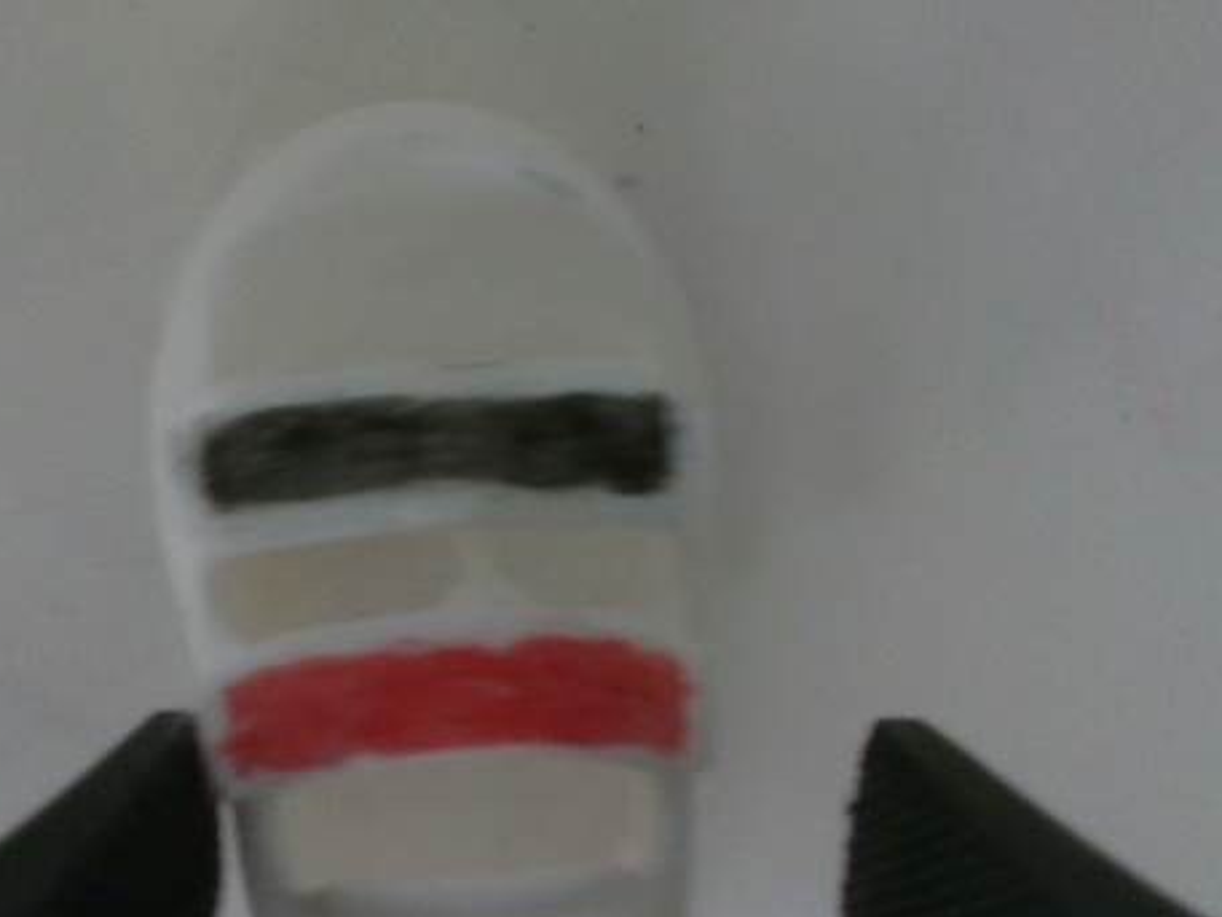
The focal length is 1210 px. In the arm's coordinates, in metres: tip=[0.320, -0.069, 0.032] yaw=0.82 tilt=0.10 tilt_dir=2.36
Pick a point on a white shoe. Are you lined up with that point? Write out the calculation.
White shoe: pixel (438, 580)
Where the gripper would land: (539, 803)
Error right in the image ≈ -0.010 m
Error up in the image ≈ 0.027 m
Image right, in the arm's axes = (cos(yaw), sin(yaw)) = (cos(0.82), sin(0.82)) = (0.682, 0.731)
Image up, in the arm's axes = (-sin(yaw), cos(yaw)) = (-0.731, 0.682)
Move = error right · image right + error up · image up = -0.010 · (0.682, 0.731) + 0.027 · (-0.731, 0.682) = (-0.027, 0.011) m
Goal = tip + move = (0.320, -0.069) + (-0.027, 0.011) = (0.293, -0.058) m
Distance to move = √((-0.027)² + 0.011²) = 0.029 m
Lined up (within 0.02 m)? 0.029 ≥ 0.02, so no
